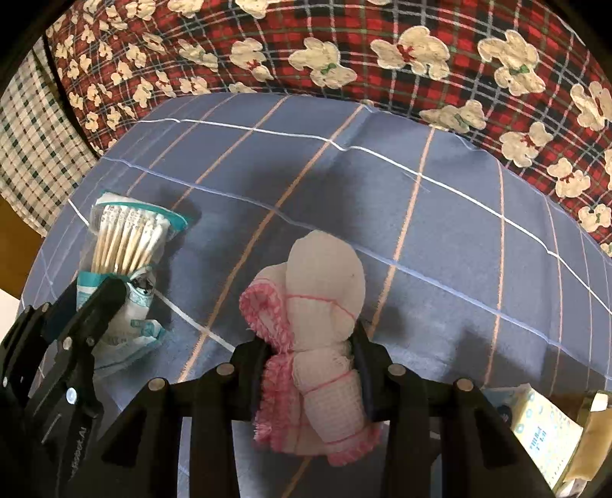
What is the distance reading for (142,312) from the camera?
10.9 centimetres

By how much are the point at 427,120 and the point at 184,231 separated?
267 millimetres

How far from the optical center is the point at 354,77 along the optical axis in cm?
18.8

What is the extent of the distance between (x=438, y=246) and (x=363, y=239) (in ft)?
0.183

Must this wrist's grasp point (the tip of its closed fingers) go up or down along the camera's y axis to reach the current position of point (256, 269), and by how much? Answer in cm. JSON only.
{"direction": "up", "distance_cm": 3.3}

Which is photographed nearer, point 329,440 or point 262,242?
point 329,440

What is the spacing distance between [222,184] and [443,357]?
0.676 feet

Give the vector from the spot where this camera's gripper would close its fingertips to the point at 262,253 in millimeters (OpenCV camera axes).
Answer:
(-30, -43, 18)

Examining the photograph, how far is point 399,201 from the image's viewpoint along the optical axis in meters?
0.164

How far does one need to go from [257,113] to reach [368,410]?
0.286 metres

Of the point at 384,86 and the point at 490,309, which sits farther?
the point at 384,86

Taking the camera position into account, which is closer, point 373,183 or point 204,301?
point 204,301

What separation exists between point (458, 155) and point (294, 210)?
178 millimetres

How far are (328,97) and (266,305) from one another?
10.06 inches

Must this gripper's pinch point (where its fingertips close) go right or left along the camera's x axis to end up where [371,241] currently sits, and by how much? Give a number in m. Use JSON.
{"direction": "right", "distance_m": 0.040}

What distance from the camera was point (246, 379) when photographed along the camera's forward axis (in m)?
0.074

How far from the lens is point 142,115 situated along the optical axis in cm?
36.3

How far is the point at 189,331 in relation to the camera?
0.129 meters

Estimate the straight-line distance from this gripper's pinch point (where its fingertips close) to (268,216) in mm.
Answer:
81

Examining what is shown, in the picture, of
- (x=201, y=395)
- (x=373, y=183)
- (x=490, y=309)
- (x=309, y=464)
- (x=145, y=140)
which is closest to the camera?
(x=201, y=395)

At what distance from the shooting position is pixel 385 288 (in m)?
0.137

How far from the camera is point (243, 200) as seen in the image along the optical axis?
169 mm

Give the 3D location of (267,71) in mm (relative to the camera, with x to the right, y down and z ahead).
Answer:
(-50, -237, 215)

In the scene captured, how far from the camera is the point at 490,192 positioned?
0.546 ft

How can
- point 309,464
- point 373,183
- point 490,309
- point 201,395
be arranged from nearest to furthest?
point 201,395, point 309,464, point 490,309, point 373,183

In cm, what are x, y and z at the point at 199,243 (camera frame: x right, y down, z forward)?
(-7.9, -1.5, 15.5)

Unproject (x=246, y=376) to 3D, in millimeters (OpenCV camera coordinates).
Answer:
(-22, 40, 75)
